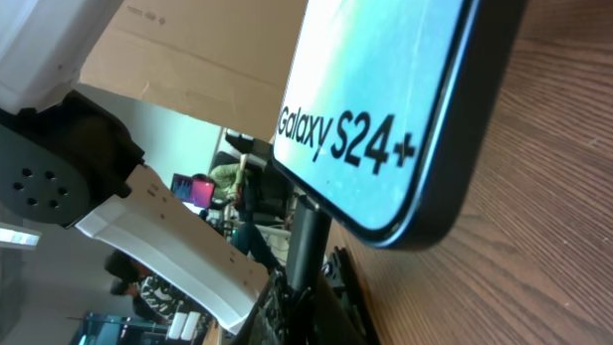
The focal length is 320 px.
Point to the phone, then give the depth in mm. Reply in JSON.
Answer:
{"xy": [390, 100], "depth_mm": 46}

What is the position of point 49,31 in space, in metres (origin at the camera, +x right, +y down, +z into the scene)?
(-0.160, -0.088, 0.198)

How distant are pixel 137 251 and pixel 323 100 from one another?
0.904 feet

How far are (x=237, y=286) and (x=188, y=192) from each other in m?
2.543

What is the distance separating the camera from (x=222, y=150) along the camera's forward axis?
346.2cm

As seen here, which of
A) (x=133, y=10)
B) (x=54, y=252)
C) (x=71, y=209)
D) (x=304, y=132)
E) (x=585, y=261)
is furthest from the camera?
(x=54, y=252)

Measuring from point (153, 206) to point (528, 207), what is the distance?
0.312 metres

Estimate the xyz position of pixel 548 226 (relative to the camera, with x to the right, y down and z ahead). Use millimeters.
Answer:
(183, 40, 241)

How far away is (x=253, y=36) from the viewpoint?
76.2 centimetres

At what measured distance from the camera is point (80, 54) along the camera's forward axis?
219 mm

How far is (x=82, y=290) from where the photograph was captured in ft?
13.342

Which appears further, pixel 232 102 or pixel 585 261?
pixel 232 102

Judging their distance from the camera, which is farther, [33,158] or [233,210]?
[233,210]

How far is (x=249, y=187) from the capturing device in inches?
136.03

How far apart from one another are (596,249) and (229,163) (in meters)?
3.449

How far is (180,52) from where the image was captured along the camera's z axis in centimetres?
75.1

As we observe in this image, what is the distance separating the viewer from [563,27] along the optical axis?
27.4 centimetres

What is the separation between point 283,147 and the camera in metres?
0.092
